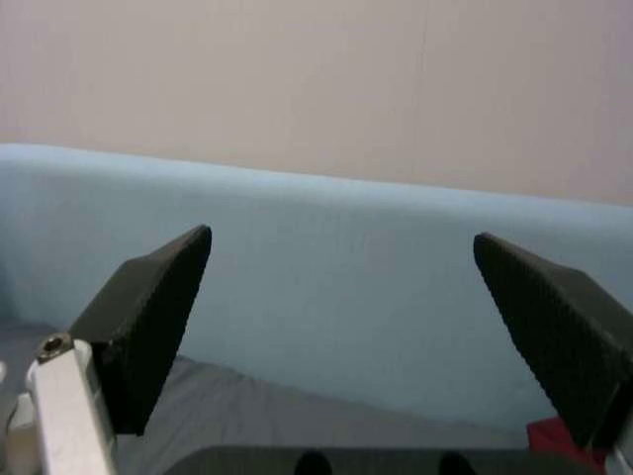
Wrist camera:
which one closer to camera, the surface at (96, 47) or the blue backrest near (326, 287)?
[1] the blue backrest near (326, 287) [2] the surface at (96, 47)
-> [1] the blue backrest near (326, 287)
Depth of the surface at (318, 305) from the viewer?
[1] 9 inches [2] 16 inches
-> [2] 16 inches
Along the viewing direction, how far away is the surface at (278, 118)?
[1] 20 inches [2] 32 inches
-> [1] 20 inches
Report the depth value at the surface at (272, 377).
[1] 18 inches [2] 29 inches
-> [1] 18 inches
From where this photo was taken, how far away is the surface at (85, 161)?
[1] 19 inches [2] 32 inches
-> [1] 19 inches
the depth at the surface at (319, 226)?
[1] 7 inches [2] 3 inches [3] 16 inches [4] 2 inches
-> [3] 16 inches
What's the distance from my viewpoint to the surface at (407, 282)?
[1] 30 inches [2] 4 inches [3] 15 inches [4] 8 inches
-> [3] 15 inches
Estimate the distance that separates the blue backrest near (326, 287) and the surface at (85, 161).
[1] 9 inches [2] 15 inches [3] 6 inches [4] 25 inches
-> [2] 15 inches
